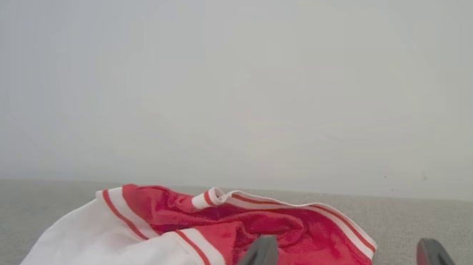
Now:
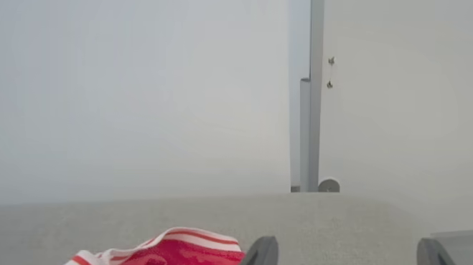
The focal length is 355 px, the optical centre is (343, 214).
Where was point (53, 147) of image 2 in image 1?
[281, 152]
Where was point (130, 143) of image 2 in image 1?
[342, 152]
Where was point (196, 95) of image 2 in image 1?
[407, 108]
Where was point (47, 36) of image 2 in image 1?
[294, 57]
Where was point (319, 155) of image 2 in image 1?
out of view
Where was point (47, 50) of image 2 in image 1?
[292, 68]
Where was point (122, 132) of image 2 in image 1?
[337, 142]
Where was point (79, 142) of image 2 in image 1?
[301, 149]
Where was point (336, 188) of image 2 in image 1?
out of view
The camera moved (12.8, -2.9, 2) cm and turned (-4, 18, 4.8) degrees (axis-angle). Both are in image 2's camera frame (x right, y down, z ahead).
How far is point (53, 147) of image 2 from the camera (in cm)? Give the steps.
In image 1: (281, 152)
Lens distortion: too large to triangulate
Depth ≈ 50.3 cm
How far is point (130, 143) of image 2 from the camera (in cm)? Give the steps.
In image 1: (342, 152)
Lens distortion: small
Corrected for the turn = (342, 152) rotated by (4, -18, -4.8) degrees = (219, 127)
Parallax in x = 219 − 130 = 89 px
Pixels from centre = 219 − 343 = -124 px
Depth = (focal length × move right − pixels from centre × move ahead) / parallax = (355 × 12.8 − (-124) × 2) / 89 = (4544 − (-248)) / 89 = 4792 / 89 = 53.8 cm
